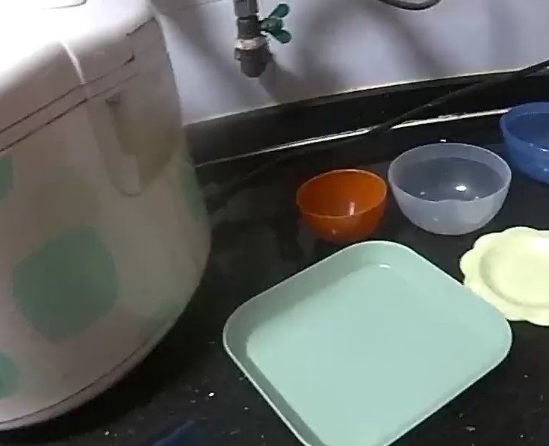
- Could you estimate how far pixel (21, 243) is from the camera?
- 24.3 centimetres
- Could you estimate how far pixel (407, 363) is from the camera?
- 30.5 centimetres
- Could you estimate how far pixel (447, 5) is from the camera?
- 51.0 centimetres
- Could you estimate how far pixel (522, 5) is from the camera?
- 51.0 centimetres
